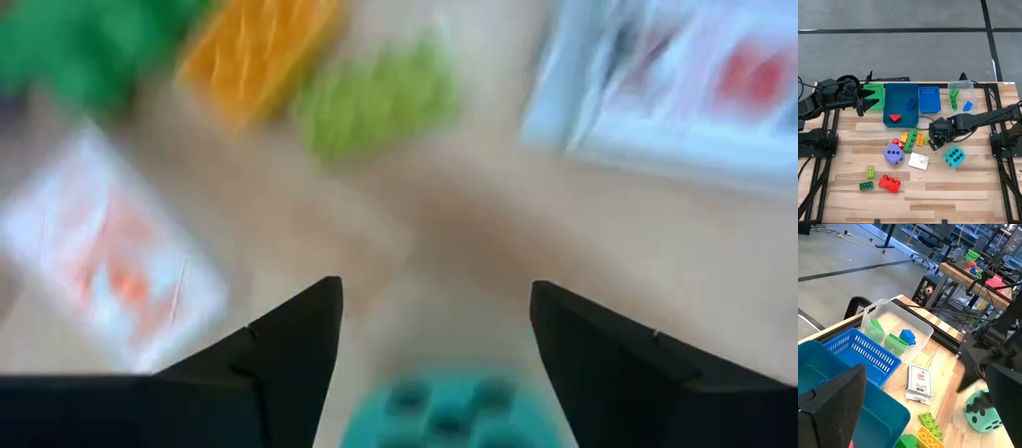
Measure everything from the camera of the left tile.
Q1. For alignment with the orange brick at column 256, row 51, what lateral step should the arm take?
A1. Something like 6.3 cm left.

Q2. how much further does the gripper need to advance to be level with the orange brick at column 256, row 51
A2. 6.6 cm.

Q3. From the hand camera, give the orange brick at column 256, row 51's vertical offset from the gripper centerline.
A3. A correction of 6.4 cm up.

